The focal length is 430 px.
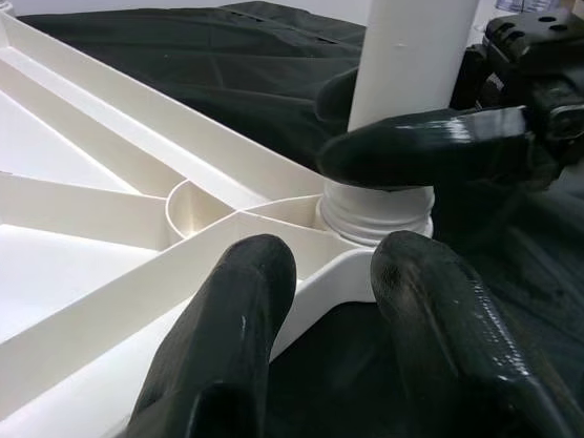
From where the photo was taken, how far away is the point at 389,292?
0.289 ft

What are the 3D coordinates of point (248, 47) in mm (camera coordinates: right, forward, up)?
(-46, 450, 180)

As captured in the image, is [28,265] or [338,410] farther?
[28,265]

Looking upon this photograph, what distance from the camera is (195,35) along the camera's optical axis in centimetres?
46.6

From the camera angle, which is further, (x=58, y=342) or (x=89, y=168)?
(x=89, y=168)

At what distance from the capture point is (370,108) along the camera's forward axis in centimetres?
15.1

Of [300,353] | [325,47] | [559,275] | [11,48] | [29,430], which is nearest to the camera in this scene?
[29,430]

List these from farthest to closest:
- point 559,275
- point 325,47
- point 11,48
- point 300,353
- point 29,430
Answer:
1. point 325,47
2. point 11,48
3. point 559,275
4. point 300,353
5. point 29,430

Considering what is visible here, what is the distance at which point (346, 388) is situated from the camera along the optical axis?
14.5cm

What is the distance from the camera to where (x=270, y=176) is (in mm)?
219

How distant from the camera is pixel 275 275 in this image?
8.6 centimetres

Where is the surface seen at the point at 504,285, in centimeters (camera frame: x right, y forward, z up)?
(10.0, 19.8, -3.1)

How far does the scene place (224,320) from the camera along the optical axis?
0.207 feet

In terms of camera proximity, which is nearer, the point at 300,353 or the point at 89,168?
the point at 300,353

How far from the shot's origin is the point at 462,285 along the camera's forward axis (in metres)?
0.07

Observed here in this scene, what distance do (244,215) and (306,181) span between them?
0.04 m

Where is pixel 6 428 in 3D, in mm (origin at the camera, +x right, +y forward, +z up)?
(-85, 124, -62)

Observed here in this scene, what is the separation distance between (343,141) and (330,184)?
0.03 metres

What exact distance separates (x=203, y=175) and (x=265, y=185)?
3.7 cm

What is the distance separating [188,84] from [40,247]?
0.20 m

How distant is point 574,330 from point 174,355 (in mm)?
190

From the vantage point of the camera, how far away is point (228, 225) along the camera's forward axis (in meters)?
0.17

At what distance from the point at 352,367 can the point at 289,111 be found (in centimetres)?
21.5
